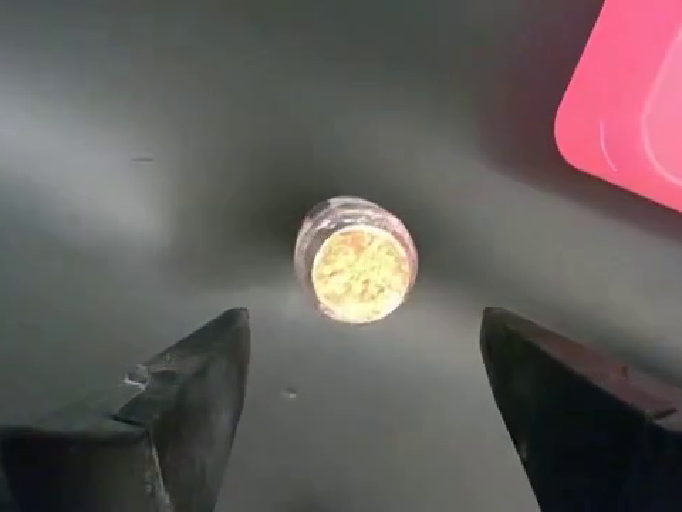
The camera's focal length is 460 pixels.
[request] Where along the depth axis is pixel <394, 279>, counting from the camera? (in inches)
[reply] Around 5.6 inches.
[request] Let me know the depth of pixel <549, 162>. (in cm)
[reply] Around 19.9 centimeters.
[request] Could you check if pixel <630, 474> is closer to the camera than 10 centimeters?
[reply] Yes.
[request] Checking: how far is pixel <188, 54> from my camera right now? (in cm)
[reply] Around 18.4 centimeters.
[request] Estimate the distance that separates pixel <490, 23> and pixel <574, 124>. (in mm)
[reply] Around 54 millimeters.
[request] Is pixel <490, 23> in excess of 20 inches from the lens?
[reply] No.
